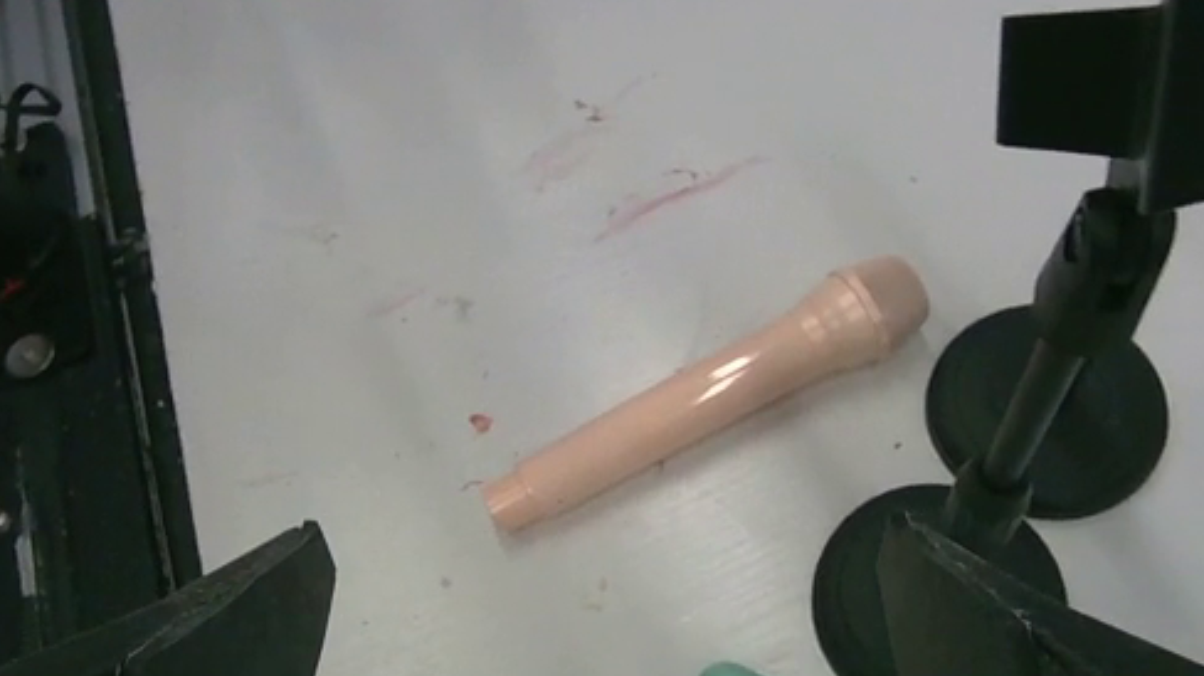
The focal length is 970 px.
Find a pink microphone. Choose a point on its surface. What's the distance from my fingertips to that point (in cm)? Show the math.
Where the fingertips would meet: at (603, 550), depth ≈ 14.9 cm
Pink microphone: at (864, 312), depth ≈ 45.7 cm
Forward = object depth - fingertip depth = 45.7 - 14.9 = 30.8 cm
Right of the fingertips ≈ 11.1 cm
Down from the fingertips ≈ -7.2 cm
Total distance = sqrt(forward^2 + right^2 + down^2) = sqrt(30.8^2 + 11.1^2 + (-7.2)^2) = 33.5 cm
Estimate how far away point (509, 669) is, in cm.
44.7
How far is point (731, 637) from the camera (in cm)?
44.1
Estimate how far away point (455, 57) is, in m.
0.63
